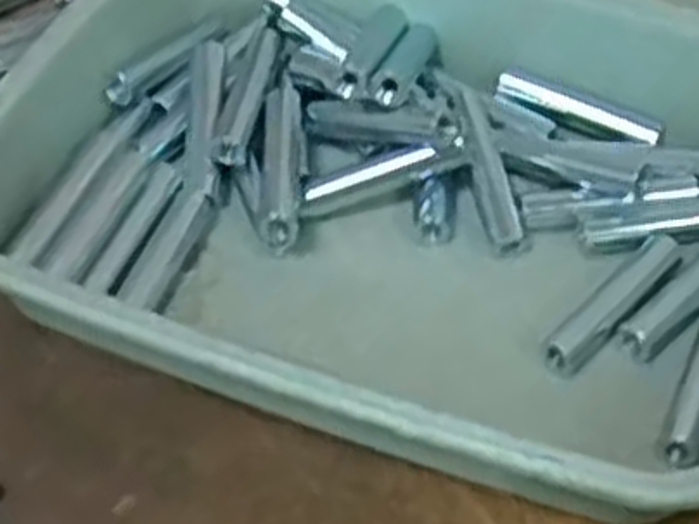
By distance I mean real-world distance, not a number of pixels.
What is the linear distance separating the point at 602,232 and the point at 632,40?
0.087 m

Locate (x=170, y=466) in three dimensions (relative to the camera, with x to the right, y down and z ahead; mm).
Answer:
(-65, 74, 432)

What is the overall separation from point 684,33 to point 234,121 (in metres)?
0.191

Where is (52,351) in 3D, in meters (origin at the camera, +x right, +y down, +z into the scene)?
(-0.116, 0.035, 0.462)

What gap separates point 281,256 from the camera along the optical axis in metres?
0.488

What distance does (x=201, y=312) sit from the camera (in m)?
0.465

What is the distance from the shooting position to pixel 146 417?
17.51 inches

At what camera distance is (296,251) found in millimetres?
491

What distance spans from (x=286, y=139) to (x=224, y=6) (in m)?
0.100

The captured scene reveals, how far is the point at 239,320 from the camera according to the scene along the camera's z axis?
1.517ft

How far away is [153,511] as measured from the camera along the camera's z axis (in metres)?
0.419

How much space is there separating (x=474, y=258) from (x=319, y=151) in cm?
9.2

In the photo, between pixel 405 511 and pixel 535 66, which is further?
pixel 535 66

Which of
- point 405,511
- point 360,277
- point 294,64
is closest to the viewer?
point 405,511

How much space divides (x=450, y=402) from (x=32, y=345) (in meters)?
0.165

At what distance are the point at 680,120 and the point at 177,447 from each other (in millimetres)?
258

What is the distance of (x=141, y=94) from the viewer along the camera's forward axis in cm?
52.6

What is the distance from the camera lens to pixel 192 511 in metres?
0.420

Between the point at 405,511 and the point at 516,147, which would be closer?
the point at 405,511

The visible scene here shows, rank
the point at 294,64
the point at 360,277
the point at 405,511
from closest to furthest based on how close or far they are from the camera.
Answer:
the point at 405,511
the point at 360,277
the point at 294,64

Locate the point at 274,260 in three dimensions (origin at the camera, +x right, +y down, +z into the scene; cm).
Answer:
(-3.1, -0.1, 48.7)

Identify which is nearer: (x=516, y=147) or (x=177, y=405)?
(x=177, y=405)

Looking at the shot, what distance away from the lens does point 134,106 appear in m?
0.526
